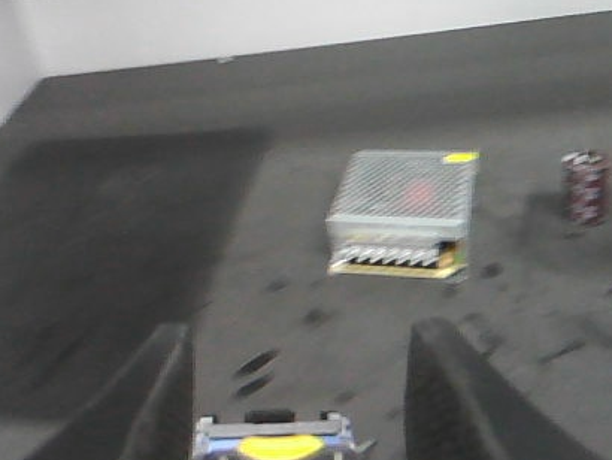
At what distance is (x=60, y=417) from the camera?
463 millimetres

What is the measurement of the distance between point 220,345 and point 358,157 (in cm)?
20.6

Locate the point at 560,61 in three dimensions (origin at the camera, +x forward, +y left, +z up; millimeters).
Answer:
(832, -288, 190)

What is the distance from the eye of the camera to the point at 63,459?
79 millimetres

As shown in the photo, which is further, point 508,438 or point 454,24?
point 454,24

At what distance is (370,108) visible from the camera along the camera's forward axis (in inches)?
31.13

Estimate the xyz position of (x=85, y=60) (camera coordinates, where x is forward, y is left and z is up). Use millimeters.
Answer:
(993, 298, 230)

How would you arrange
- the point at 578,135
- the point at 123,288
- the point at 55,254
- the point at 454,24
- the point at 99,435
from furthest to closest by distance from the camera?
the point at 454,24
the point at 578,135
the point at 55,254
the point at 123,288
the point at 99,435

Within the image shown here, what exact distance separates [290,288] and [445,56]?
1.558 feet

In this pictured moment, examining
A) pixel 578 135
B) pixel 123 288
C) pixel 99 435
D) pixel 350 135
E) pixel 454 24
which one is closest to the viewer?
pixel 99 435

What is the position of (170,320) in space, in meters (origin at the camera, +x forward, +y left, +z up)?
(0.526, 0.095, -0.064)

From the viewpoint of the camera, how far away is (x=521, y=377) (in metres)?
0.440

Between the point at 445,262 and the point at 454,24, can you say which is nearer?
the point at 445,262

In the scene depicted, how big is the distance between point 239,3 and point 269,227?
45.0 centimetres

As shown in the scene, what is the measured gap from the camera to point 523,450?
82 mm

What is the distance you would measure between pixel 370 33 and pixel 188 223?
1.517ft

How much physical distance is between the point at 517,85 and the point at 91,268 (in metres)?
0.484

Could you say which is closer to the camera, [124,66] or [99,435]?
[99,435]

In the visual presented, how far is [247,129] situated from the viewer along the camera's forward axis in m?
0.784

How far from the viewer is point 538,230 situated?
1.840 feet

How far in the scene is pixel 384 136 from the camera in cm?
73.0

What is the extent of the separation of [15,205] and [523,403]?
0.686m

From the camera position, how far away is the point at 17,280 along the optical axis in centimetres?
59.8
